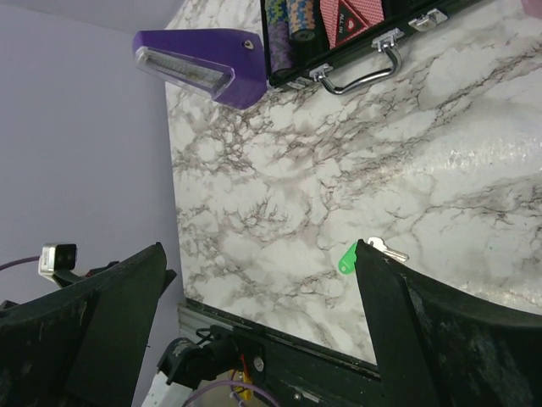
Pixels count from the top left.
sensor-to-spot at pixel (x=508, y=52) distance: 29 centimetres.
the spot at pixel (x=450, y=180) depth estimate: 34 centimetres.
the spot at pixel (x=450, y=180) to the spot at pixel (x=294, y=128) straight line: 25 centimetres.
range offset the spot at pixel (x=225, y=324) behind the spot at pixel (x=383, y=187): 32 centimetres.
